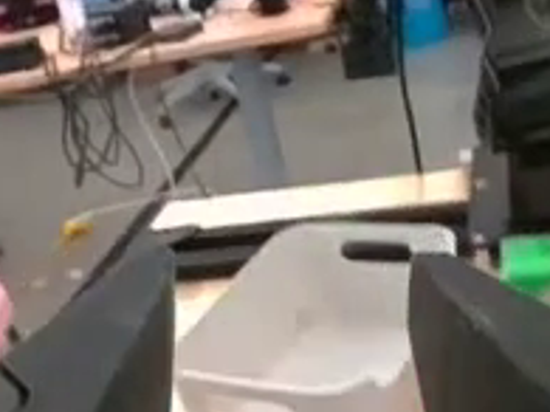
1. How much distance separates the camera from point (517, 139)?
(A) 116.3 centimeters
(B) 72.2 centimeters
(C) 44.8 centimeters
B
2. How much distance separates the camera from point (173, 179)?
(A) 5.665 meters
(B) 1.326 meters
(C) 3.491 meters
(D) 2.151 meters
C
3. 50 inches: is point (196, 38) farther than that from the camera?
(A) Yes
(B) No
A
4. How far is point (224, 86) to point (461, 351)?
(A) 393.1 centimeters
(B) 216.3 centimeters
A
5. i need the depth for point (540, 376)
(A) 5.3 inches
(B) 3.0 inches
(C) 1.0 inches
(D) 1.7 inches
B
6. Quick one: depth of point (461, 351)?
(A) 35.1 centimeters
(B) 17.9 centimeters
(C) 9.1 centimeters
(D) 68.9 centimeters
C
